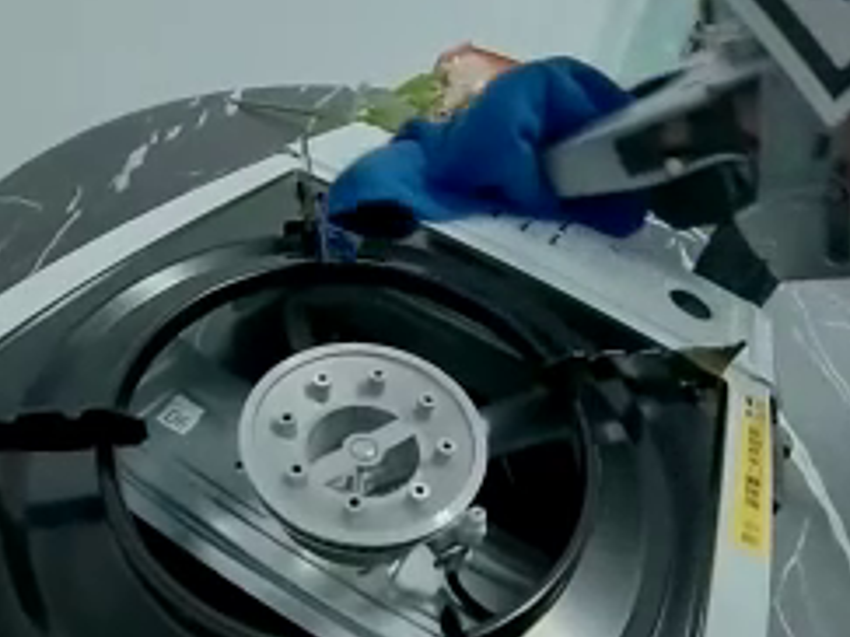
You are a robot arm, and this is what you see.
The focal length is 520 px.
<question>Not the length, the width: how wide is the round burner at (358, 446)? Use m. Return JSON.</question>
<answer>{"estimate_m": 0.067}</answer>
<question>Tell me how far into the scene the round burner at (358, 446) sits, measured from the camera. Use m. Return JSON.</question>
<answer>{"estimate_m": 0.140}</answer>
